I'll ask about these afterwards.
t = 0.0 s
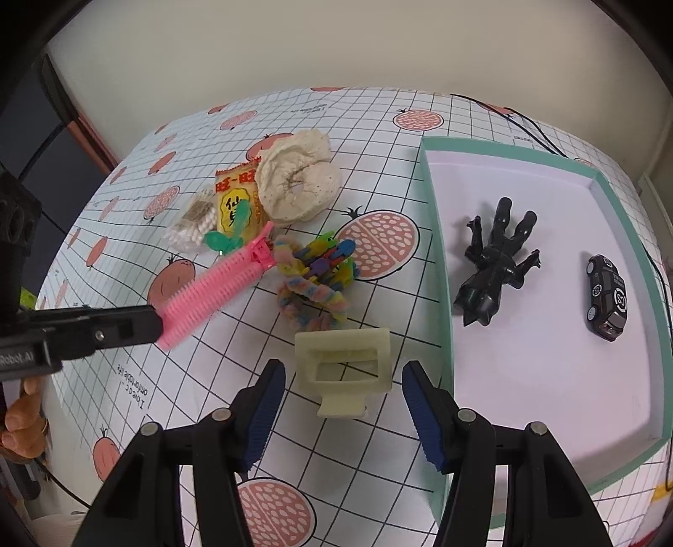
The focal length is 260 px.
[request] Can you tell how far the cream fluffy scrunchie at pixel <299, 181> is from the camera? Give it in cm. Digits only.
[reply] 20.9
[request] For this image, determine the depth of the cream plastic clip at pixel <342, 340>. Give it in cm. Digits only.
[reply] 13.2
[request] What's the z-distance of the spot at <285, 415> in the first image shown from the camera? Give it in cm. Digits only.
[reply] 14.8
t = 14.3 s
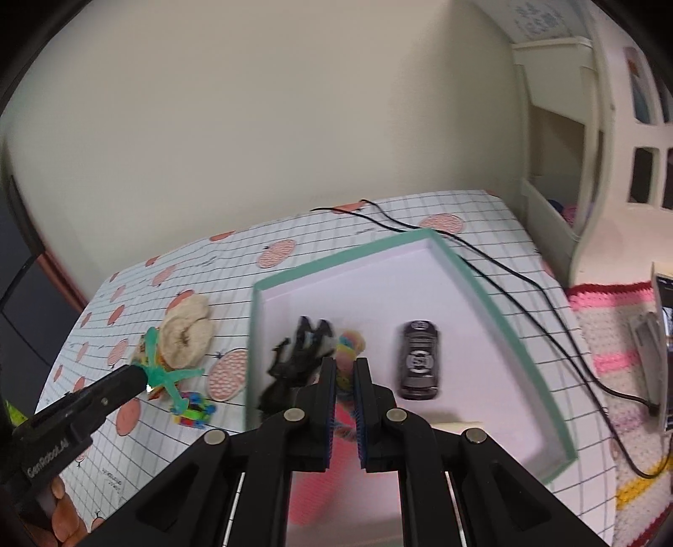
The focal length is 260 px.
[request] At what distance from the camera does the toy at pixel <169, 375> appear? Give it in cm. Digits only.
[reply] 14.4
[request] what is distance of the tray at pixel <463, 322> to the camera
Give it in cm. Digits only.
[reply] 22.7
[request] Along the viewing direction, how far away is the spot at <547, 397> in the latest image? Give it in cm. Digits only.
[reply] 13.2
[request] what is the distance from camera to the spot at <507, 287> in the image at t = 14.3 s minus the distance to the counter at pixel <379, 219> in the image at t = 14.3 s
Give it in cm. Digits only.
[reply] -15.7
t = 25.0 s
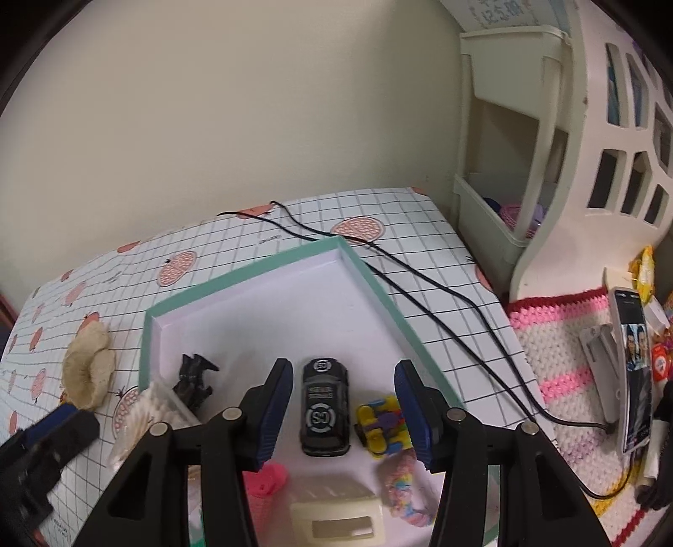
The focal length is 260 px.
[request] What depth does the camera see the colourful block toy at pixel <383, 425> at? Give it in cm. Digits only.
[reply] 13.5
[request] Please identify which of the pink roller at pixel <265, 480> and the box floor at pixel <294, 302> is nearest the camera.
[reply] pink roller
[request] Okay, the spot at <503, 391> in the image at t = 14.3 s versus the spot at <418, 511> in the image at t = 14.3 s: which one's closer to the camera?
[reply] spot at <418, 511> in the image at t = 14.3 s
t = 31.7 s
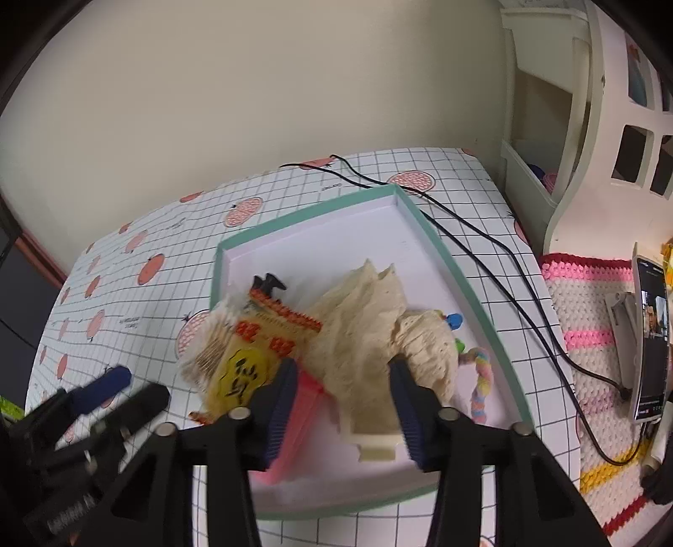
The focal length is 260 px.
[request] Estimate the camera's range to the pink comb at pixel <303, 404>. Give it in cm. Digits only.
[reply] 17.0
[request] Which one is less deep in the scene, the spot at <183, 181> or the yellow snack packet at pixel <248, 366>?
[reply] yellow snack packet at pixel <248, 366>
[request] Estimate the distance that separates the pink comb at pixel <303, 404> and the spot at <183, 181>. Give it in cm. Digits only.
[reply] 59.0
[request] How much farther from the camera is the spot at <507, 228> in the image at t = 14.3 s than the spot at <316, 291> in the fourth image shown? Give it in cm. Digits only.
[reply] 5.2
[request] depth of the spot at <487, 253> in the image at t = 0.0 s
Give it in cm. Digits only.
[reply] 13.9
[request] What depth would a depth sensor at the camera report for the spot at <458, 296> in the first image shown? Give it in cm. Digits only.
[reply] 14.0
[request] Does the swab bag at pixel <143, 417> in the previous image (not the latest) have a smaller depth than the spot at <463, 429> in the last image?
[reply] No
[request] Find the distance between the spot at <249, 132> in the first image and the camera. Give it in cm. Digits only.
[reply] 32.7
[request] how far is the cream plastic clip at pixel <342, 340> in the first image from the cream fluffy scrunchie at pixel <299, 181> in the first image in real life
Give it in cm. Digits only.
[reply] 15.1
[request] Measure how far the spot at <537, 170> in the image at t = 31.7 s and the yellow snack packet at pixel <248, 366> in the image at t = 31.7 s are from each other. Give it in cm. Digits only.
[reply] 54.8
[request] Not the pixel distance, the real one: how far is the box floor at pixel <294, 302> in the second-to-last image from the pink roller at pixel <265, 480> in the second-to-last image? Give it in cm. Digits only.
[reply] 16.2
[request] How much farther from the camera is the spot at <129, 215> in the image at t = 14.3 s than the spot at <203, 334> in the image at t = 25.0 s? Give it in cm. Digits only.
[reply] 33.7
